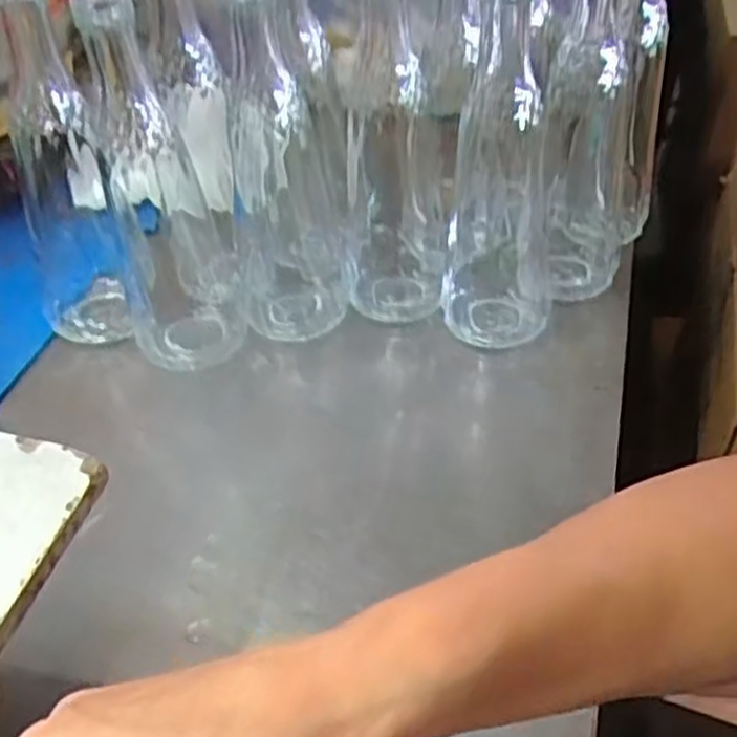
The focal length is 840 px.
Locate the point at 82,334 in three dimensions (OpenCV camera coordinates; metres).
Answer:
(-0.182, -0.021, 0.552)

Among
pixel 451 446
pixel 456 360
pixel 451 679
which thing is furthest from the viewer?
pixel 456 360

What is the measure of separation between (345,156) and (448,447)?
7.54 inches

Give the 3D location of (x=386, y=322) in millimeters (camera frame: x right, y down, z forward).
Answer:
(12, -30, 558)

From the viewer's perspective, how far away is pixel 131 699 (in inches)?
8.15

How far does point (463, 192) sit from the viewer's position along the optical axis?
0.523m

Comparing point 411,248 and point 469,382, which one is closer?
point 469,382

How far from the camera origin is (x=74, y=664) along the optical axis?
389mm

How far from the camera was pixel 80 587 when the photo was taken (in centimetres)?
41.9

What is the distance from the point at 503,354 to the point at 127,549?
0.250 metres

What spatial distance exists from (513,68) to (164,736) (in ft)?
1.266

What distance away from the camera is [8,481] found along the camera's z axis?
0.317 meters

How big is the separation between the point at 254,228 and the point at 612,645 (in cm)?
38.7

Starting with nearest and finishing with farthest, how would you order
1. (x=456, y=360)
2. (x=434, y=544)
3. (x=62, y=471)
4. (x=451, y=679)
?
(x=451, y=679) → (x=62, y=471) → (x=434, y=544) → (x=456, y=360)

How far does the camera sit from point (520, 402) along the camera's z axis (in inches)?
19.92

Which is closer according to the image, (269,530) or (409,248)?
(269,530)

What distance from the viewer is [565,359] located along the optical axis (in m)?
0.532

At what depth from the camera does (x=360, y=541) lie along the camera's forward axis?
1.401 feet

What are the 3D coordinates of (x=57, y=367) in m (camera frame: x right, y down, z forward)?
(-0.198, 0.000, 0.552)

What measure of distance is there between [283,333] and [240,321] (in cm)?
2.8

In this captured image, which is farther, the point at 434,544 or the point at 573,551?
the point at 434,544

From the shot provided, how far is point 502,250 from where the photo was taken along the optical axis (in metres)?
0.560

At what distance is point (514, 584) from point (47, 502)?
17.6 centimetres
